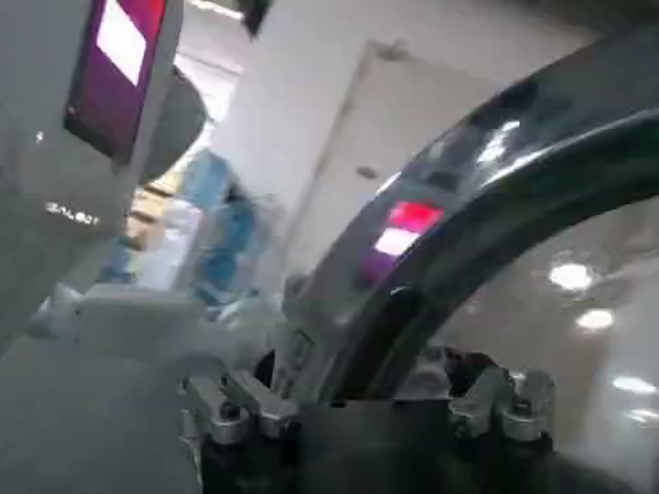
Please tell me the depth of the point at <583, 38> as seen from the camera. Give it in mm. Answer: 2557 mm
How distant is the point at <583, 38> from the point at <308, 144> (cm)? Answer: 175.7 cm
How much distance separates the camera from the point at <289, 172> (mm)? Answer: 2550 mm
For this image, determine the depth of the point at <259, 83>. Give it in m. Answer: 2.591 m
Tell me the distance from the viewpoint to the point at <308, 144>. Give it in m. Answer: 2.563 m
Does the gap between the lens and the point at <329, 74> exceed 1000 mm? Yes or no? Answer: Yes
